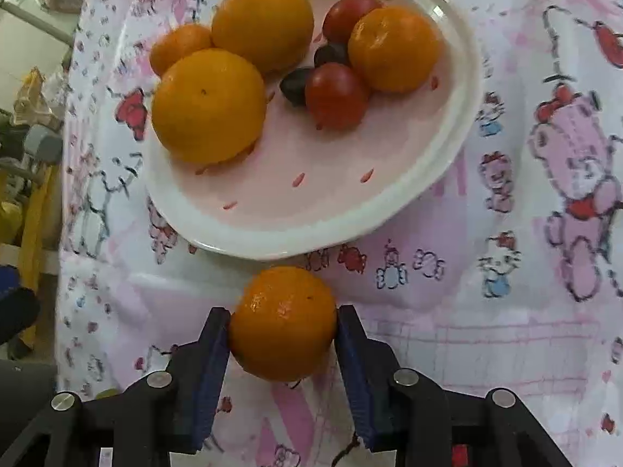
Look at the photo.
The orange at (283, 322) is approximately 3.5 cm in width.
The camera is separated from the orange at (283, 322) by 10.3 cm.
